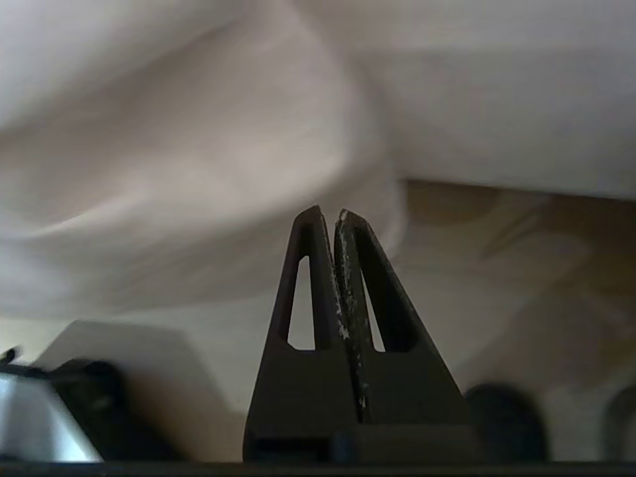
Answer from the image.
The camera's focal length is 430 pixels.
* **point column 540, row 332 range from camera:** 613 mm
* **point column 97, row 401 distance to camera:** 585 mm
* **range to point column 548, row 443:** 598 mm
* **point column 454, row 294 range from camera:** 647 mm
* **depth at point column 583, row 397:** 595 mm
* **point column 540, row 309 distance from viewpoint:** 614 mm
